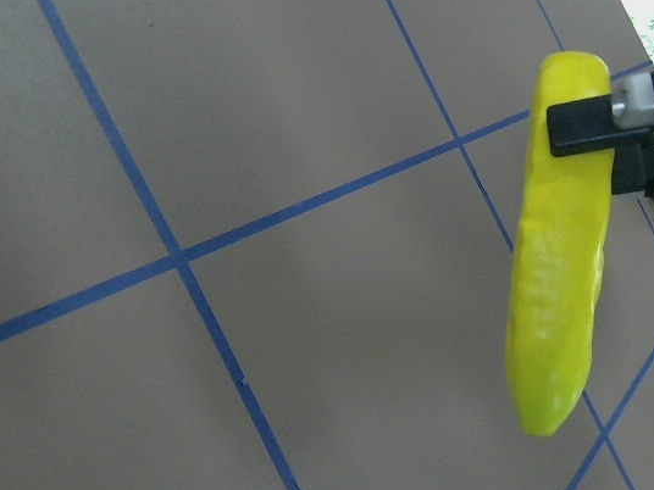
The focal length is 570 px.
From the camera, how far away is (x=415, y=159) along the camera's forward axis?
2.028 ft

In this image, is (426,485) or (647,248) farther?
(647,248)

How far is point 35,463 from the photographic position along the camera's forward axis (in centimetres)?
33.3

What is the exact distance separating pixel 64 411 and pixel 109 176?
0.162 metres

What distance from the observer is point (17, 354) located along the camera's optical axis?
344 millimetres

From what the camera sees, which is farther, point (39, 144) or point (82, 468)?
point (39, 144)

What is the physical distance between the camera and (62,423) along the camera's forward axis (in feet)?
1.138

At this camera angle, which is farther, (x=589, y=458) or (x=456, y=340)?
(x=589, y=458)

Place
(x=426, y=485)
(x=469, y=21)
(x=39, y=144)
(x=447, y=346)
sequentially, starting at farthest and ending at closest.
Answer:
(x=469, y=21), (x=447, y=346), (x=426, y=485), (x=39, y=144)

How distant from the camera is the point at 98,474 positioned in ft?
1.146

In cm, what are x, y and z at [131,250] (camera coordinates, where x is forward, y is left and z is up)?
(40.3, 13.7, -0.4)

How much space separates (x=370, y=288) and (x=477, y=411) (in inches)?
6.70

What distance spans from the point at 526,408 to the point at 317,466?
226 millimetres

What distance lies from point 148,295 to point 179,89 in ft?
0.575

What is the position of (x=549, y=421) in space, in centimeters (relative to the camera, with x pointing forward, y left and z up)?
(25.4, -10.1, -8.0)

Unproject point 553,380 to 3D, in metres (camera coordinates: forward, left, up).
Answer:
(0.248, -0.100, -0.060)

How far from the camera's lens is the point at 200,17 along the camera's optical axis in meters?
0.501

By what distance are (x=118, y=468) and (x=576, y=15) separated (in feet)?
3.425

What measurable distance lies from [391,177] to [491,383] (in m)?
0.238

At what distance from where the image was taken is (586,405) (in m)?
0.670

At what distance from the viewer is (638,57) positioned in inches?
45.17

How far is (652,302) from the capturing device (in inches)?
33.64

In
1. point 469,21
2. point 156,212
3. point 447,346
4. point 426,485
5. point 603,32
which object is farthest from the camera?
point 603,32
